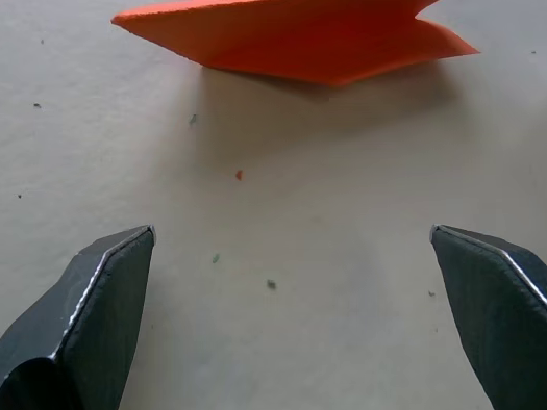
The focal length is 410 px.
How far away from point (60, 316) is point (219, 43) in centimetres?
8.2

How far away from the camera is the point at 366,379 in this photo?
0.369 ft

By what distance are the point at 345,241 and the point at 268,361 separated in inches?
1.74

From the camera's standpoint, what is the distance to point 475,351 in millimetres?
82

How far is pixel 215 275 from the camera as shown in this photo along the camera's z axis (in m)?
0.112

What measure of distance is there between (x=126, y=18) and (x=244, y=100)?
0.050m

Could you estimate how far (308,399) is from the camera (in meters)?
0.106

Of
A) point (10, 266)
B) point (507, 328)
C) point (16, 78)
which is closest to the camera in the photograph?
point (507, 328)

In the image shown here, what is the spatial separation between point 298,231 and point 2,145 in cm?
8.5

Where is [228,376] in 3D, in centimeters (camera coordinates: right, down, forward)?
(-1.1, 4.3, 10.2)

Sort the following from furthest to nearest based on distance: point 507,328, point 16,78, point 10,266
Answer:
1. point 16,78
2. point 10,266
3. point 507,328

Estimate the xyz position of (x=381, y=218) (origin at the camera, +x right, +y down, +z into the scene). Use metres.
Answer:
(0.036, 0.004, 0.137)

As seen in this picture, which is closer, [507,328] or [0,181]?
[507,328]

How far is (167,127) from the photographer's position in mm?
125

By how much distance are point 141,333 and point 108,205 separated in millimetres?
35

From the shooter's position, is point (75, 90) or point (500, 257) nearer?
point (500, 257)

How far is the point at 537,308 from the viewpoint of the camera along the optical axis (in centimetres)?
6.5

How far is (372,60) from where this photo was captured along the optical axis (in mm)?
147

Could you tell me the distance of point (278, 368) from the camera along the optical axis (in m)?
0.107

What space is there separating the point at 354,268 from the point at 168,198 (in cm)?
6.0

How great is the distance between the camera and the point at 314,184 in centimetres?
13.5

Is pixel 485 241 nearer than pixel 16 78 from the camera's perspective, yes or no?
Yes

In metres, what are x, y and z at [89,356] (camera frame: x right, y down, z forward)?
(-0.029, 0.024, 0.062)
